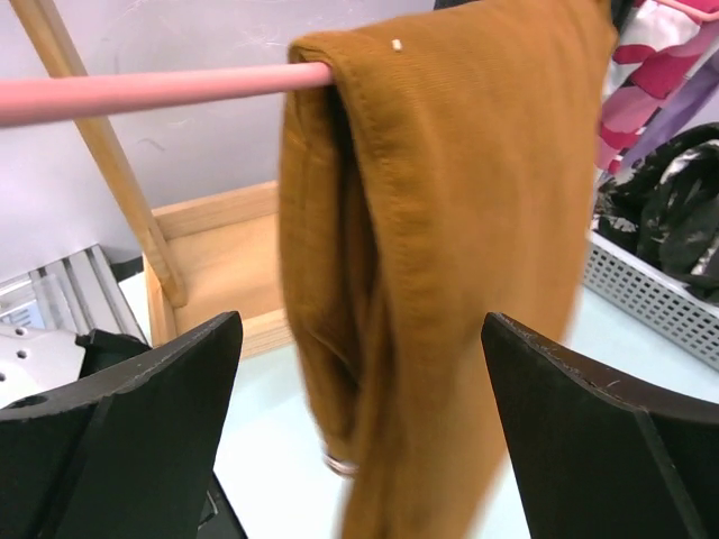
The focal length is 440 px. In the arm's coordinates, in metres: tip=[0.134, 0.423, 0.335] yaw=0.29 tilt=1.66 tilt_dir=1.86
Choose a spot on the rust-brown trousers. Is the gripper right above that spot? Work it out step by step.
Rust-brown trousers: pixel (435, 185)
Spot straight below the gripper: (360, 322)
Offset right in the image ≈ 0.020 m
Offset up in the image ≈ 0.001 m
Image right, in the arm's axes = (cos(yaw), sin(yaw)) = (cos(0.29), sin(0.29)) = (0.958, 0.286)
Image up, in the arm's axes = (-sin(yaw), cos(yaw)) = (-0.286, 0.958)
Move = offset right × image right + offset up × image up = 0.020 × (0.958, 0.286) + 0.001 × (-0.286, 0.958) = (0.019, 0.007) m
Target = tip + move = (0.134, 0.423) + (0.019, 0.007) = (0.153, 0.430) m
Length of the move = √(0.019² + 0.007²) = 0.02025 m
Lined up (within 0.02 m)? 0.02025 ≥ 0.02, so no
